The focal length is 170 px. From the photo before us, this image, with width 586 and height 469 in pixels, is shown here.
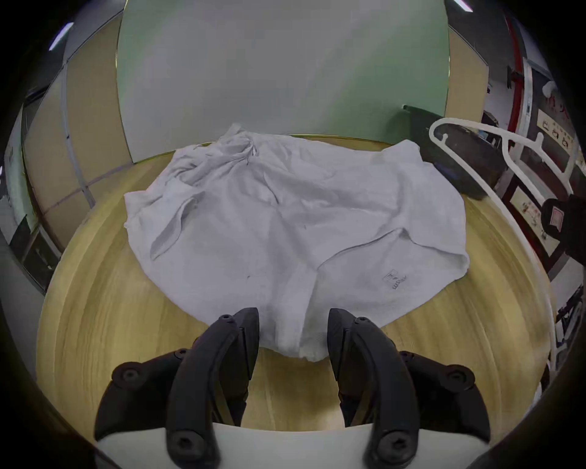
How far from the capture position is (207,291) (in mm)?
126

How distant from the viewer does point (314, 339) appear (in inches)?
4.17

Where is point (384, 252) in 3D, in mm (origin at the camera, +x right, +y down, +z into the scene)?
(88, 17, 153)

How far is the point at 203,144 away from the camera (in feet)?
1.405

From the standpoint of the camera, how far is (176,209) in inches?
7.01

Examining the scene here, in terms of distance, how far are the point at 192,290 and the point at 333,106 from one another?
54.3 cm

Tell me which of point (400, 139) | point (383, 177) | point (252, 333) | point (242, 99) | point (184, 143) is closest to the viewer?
point (252, 333)

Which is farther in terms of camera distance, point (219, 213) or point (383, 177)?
point (383, 177)

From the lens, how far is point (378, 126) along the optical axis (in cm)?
45.1

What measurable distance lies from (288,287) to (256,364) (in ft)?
0.209

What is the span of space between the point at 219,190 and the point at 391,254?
221mm

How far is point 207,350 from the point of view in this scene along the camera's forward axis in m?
0.060

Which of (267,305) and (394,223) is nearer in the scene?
(267,305)

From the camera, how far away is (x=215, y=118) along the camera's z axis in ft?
1.282

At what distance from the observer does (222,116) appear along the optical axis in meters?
0.390

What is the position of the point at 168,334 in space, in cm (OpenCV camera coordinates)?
(-9.7, 7.7, 9.8)

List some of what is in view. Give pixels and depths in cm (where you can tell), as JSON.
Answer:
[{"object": "garment", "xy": [284, 215], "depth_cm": 18.7}, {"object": "hanger", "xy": [475, 178]}]

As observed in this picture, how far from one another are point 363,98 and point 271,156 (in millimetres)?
389
